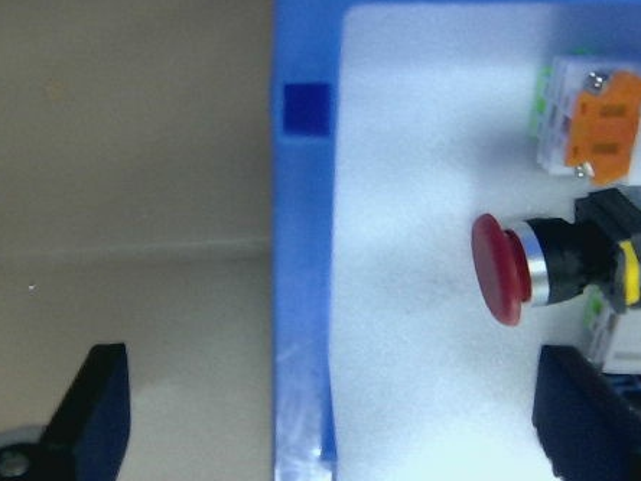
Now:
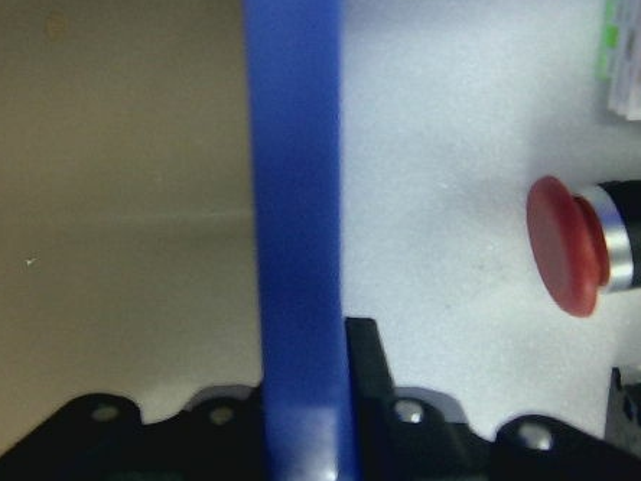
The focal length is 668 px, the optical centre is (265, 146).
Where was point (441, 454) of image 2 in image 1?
on the gripper
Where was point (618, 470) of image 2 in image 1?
on the gripper
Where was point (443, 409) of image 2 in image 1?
on the gripper
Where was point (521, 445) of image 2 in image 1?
on the gripper
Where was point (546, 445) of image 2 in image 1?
on the gripper
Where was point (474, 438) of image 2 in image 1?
on the gripper
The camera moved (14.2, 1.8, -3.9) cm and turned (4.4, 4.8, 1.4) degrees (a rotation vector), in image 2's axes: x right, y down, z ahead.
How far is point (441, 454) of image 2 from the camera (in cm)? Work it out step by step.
Match in image 1: it moves with the camera, so can't triangulate
Depth by eye ≈ 10.1 cm
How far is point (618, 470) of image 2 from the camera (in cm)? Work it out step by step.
Match in image 1: it moves with the camera, so can't triangulate
Depth by eye ≈ 9.8 cm
